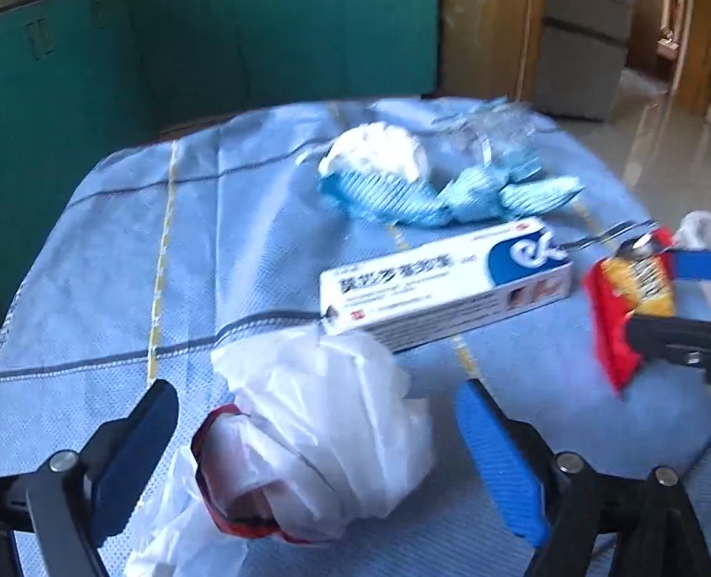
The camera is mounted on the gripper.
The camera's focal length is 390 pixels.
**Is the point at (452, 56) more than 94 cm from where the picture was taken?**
yes

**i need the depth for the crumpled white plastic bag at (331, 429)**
about 9.8 cm

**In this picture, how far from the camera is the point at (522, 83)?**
about 101.5 cm

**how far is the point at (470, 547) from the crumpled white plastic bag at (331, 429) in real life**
about 8.5 cm

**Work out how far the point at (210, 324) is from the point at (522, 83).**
about 122.6 cm

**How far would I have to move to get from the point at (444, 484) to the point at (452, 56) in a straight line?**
about 167.0 cm

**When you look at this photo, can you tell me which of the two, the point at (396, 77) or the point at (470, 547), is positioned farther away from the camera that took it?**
the point at (396, 77)

